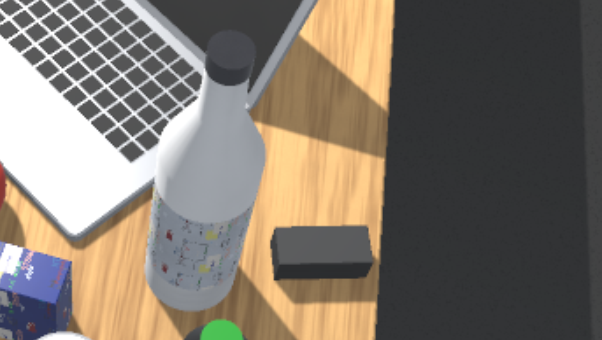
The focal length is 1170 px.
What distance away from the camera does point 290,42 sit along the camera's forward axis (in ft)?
3.344

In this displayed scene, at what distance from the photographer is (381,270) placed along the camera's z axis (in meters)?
1.821

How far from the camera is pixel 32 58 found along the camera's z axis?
104.4 centimetres

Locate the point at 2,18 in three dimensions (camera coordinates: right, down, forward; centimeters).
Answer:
(-27.3, -14.0, 106.2)

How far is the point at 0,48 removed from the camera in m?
1.046

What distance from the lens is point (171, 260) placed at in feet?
2.912

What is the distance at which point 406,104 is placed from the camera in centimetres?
199.8

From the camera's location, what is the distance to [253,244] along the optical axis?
997 millimetres

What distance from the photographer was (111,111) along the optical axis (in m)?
1.028

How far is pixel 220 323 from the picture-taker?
0.824 meters
